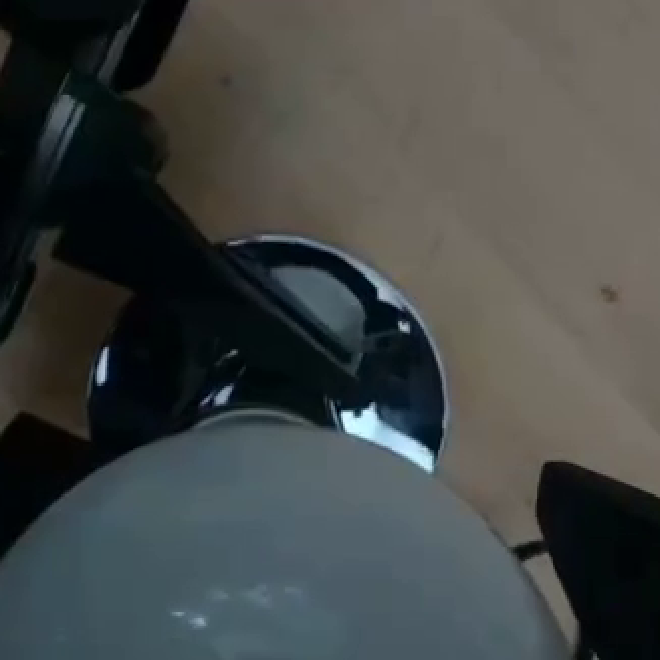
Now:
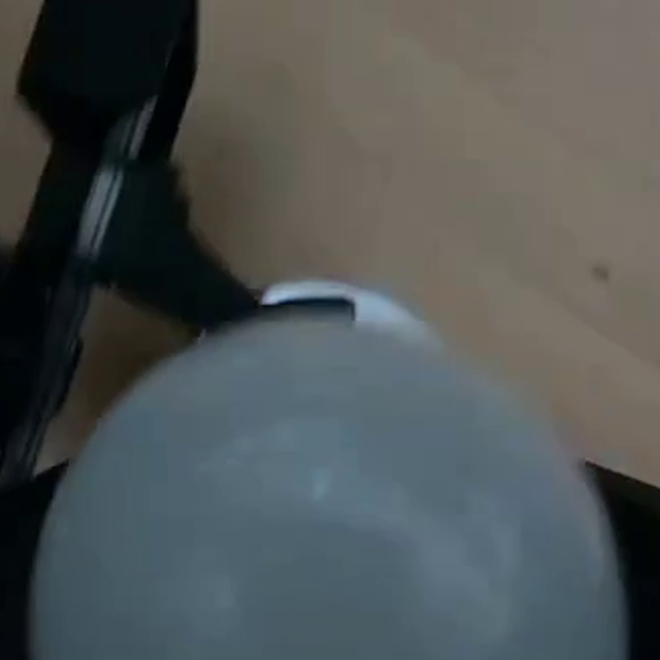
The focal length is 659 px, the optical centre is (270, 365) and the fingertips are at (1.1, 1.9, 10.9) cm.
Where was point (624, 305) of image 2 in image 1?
[623, 334]
